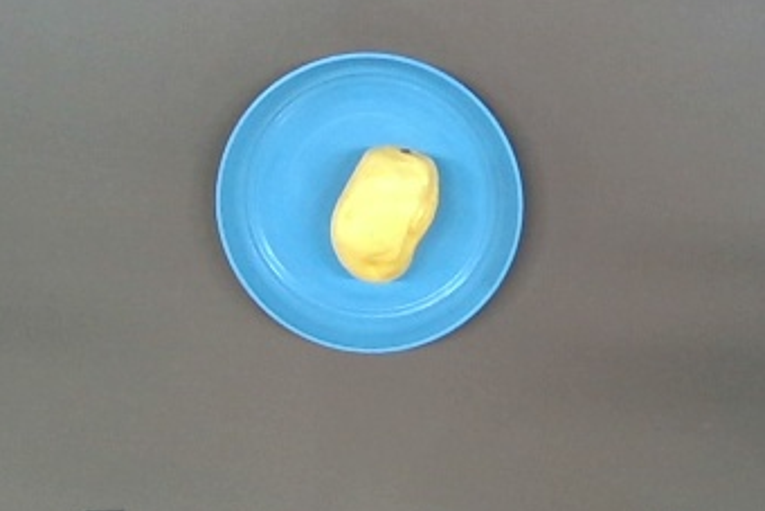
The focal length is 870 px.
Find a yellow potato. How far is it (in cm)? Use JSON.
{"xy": [388, 203], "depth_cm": 53.9}
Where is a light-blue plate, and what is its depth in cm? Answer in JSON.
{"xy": [298, 142], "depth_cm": 57.2}
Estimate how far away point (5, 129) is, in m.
0.579
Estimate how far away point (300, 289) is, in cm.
59.1
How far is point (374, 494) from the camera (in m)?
0.632
